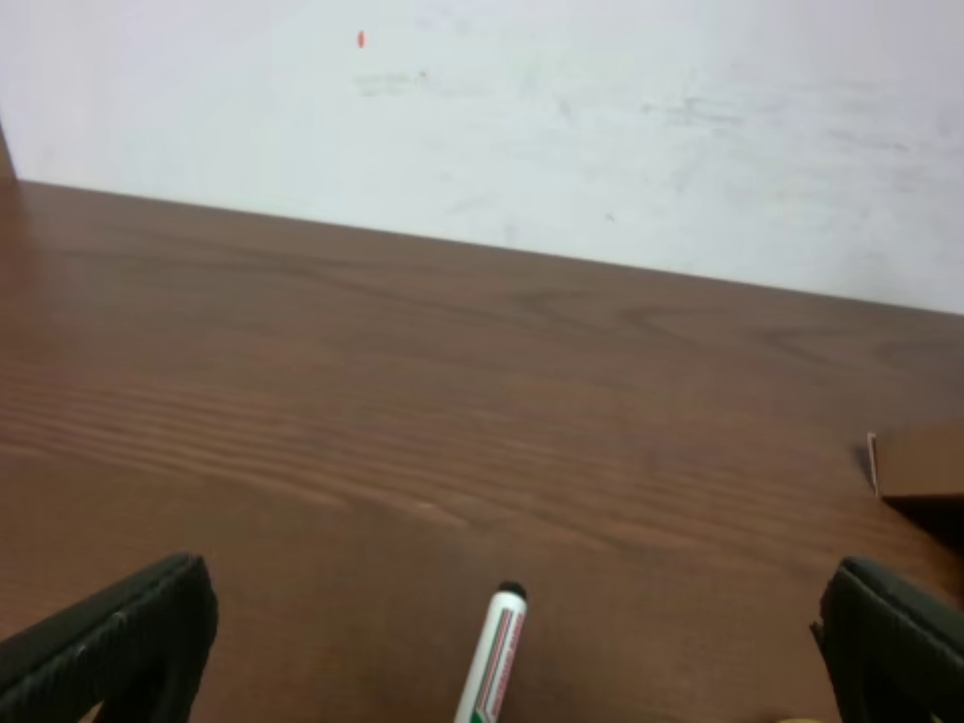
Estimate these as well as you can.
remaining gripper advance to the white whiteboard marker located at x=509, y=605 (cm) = 12.8
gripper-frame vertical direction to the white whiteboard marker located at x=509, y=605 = down
